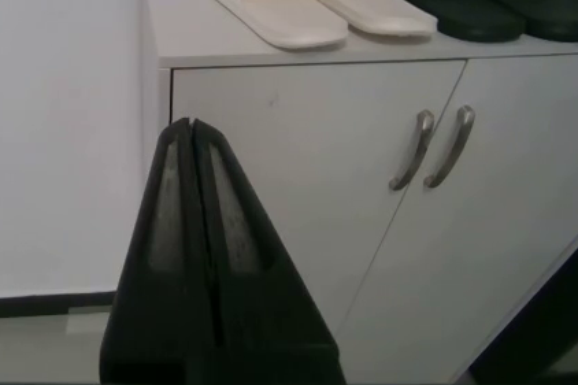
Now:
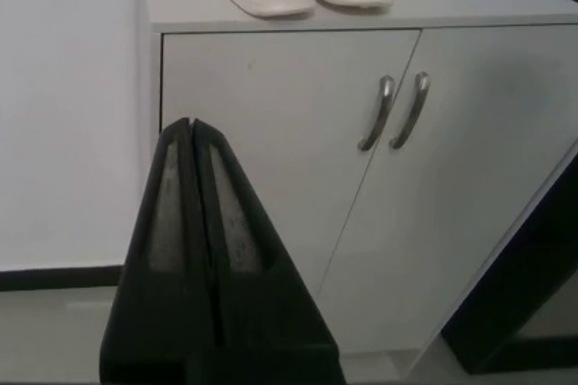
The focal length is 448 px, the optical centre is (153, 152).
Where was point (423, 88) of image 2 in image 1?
[467, 123]
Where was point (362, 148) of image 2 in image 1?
[394, 187]
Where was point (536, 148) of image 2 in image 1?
out of view
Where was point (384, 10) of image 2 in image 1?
[424, 39]
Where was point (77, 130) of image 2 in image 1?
[77, 155]
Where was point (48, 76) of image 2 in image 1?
[45, 98]
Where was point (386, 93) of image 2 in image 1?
[425, 129]
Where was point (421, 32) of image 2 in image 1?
[466, 62]
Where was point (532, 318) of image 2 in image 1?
[569, 356]
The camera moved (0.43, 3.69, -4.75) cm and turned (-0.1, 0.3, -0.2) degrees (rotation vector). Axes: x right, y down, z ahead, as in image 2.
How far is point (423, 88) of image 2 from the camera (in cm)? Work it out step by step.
In image 1: (467, 123)
Lens distortion: small
Corrected for the turn = (467, 123) rotated by (0.1, -0.3, 0.2) degrees = (464, 123)
Disparity in x = 464 - 423 = 41 px
Pixels from centre = 464 - 153 = 311 px
Depth = (focal length * move right - pixels from centre * move ahead) / disparity = (448 * 0.43 - 311 * (-4.75)) / 41 = (192.64 - (-1477.25)) / 41 = 1669.89 / 41 = 40.7 cm
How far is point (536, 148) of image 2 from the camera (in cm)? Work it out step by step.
In image 1: out of view, so can't triangulate
Estimated depth: about 48.3 cm
